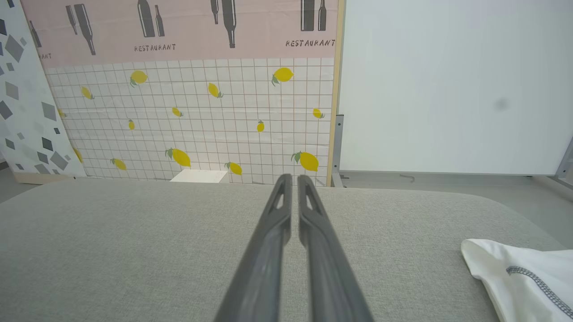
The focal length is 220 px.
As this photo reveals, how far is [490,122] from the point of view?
0.980 meters

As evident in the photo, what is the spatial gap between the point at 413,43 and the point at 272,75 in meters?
0.603

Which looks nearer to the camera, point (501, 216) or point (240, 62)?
point (501, 216)

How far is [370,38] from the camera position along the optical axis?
908mm

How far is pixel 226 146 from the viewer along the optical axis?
3.211 feet

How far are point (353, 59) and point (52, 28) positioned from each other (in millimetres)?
1264

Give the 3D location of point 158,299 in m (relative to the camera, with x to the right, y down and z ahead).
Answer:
(-0.139, 0.151, 0.234)

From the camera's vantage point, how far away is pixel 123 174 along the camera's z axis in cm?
111.4

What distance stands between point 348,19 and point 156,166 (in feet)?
3.581

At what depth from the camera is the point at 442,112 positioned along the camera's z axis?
98.9 centimetres

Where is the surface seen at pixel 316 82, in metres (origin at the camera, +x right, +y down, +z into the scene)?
(0.114, -0.296, 0.830)

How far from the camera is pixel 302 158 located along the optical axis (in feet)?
3.147

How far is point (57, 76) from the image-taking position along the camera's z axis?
92.5 centimetres

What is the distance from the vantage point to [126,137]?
3.346 feet

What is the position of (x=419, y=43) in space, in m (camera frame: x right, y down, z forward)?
(0.549, -0.484, 0.894)

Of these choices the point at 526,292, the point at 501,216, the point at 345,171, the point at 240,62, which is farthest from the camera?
the point at 345,171

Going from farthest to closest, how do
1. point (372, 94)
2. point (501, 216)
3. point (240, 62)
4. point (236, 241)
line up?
point (372, 94) > point (240, 62) > point (501, 216) > point (236, 241)

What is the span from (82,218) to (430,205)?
24.35 inches

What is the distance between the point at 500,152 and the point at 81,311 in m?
1.501

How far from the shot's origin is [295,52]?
2.625ft

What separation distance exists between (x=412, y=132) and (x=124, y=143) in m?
1.375

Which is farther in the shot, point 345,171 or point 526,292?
point 345,171
